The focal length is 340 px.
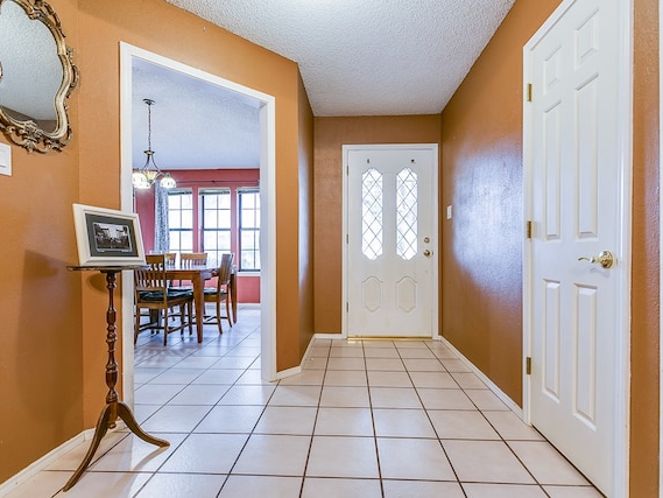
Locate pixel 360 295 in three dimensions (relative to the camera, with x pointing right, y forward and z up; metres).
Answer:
(0.33, 3.77, -0.52)

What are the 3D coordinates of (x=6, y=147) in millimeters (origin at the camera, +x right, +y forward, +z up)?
(-1303, 1368, 407)

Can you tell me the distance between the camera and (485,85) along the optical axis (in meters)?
2.45

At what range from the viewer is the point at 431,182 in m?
3.71

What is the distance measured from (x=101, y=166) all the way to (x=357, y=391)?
6.65ft

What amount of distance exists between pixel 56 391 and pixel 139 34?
189 centimetres

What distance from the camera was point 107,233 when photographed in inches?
60.1

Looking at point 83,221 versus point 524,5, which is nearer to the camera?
point 83,221

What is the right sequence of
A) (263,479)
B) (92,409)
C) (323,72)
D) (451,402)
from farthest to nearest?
(323,72)
(451,402)
(92,409)
(263,479)

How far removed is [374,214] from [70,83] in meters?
2.78

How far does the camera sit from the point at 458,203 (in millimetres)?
3126

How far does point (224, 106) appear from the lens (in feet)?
11.9

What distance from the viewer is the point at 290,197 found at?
2652 mm

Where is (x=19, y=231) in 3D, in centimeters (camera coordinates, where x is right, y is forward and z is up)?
(-129, 141, 7)

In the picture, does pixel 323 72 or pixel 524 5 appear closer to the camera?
pixel 524 5

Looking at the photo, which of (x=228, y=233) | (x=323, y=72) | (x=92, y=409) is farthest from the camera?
(x=228, y=233)

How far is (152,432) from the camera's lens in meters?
1.80

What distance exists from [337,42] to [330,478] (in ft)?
8.62

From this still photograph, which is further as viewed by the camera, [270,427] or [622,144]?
[270,427]

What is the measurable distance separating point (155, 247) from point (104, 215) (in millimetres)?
5053

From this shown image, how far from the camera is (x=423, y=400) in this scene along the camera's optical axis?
2.16 m

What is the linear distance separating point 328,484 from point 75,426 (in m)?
1.28

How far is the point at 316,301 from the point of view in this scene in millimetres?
3751
